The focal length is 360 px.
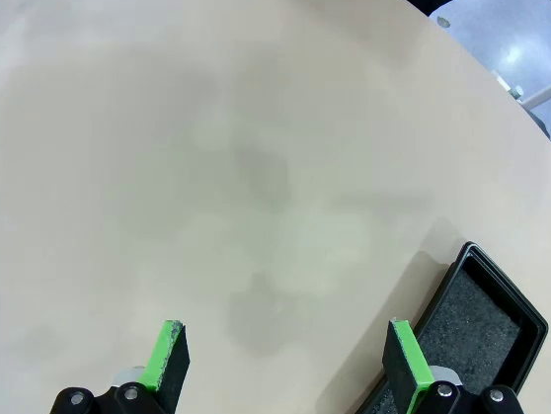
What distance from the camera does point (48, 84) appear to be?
24.7cm

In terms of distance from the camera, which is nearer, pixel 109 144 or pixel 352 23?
pixel 109 144

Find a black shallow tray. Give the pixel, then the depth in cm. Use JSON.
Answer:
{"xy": [470, 319], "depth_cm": 25.5}

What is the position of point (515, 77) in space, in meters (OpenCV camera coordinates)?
(1.202, -0.665, 1.416)

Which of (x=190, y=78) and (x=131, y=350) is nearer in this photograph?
(x=131, y=350)

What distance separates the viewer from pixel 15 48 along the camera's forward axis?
24.6cm

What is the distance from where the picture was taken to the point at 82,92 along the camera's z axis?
25.0 cm

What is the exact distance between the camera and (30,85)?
0.244m

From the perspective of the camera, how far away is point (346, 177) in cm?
27.0

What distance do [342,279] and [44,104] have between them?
0.278 metres

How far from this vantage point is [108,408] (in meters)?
0.081

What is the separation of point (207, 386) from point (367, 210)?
177 mm

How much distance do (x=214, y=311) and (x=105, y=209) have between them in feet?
0.354

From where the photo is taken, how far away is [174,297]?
0.234 m

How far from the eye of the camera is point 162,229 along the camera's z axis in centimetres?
24.2

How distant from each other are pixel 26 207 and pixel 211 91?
0.173 m

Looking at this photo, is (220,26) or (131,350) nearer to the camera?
(131,350)

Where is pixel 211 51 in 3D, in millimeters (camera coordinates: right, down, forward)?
(-53, -129, 273)
